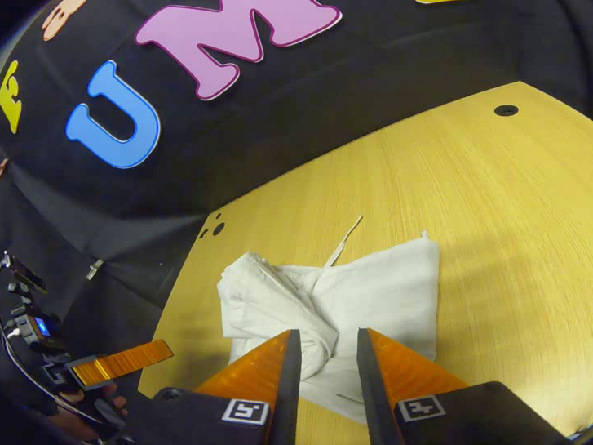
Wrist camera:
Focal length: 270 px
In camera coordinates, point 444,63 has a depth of 44.5 cm.
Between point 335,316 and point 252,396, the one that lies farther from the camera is point 335,316.
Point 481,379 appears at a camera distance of 16.9 cm.
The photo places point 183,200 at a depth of 84.5 cm.
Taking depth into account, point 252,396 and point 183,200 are 87.0 cm apart.
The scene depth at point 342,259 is 43.5 cm.
